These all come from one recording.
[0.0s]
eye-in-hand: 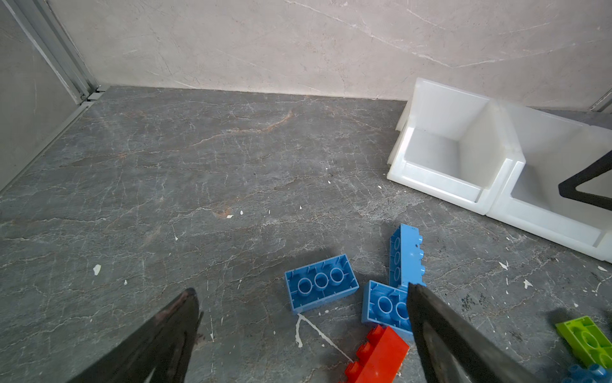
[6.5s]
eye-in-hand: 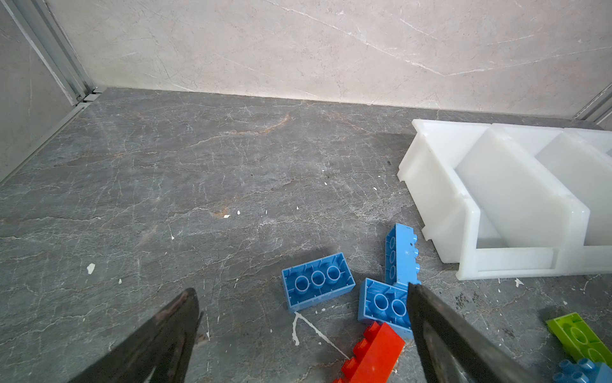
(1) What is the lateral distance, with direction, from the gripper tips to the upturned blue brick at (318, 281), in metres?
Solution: Right by 0.013m.
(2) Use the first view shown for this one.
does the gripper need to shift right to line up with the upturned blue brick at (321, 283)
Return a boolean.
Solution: True
